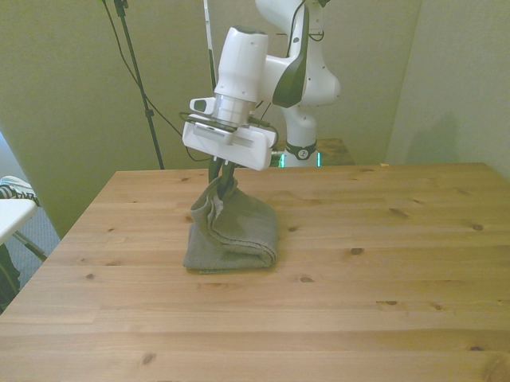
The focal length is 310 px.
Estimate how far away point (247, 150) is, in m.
0.622
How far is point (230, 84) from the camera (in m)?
0.585
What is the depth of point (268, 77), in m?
0.646
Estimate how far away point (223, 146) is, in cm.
64.3
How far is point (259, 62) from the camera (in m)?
0.581
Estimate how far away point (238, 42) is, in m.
0.561
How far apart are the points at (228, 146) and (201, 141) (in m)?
0.065
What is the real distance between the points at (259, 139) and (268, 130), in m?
0.026
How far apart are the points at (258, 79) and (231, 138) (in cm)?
12.6
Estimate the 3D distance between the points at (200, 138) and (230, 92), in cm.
12.5
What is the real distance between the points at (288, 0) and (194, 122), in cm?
34.8
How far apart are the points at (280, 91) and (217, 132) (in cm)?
15.8
